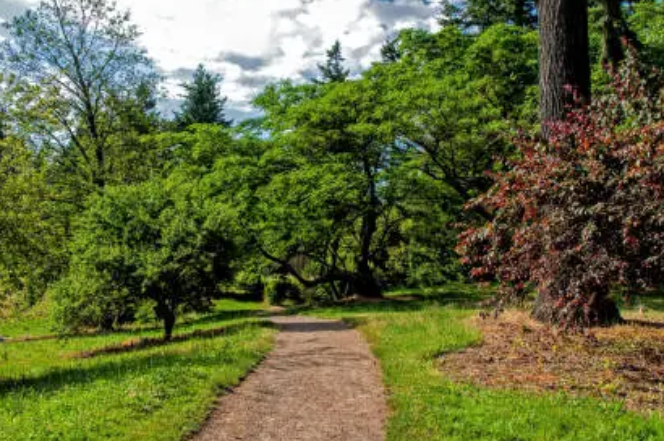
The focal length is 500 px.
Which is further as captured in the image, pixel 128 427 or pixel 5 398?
pixel 5 398

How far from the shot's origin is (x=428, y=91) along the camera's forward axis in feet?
63.2

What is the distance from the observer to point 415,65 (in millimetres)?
24259

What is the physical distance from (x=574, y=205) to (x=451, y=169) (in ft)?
44.4

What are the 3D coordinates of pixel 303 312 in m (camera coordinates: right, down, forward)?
(-1.37, 4.15, 22.78)

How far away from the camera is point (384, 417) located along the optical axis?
7.29 metres

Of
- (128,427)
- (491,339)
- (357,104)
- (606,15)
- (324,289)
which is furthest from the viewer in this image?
(324,289)

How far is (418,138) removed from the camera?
66.5 ft

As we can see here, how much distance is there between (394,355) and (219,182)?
14428mm

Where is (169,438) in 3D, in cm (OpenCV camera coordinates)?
(-201, 267, 598)

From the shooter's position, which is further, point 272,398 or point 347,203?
point 347,203

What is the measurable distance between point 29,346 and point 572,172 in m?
18.9

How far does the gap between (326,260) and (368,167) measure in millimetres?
6792

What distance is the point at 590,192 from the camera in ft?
23.9

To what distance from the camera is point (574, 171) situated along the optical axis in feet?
24.3

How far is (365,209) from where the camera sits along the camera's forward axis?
75.3ft

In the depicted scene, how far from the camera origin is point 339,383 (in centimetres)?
915

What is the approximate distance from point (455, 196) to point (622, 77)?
1435 centimetres

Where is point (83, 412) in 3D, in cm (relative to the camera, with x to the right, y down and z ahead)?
(-351, 271, 671)

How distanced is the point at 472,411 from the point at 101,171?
24.3m

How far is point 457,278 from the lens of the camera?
91.1 feet

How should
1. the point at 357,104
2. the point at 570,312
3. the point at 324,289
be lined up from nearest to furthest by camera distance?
1. the point at 570,312
2. the point at 357,104
3. the point at 324,289

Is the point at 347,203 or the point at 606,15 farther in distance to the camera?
the point at 347,203
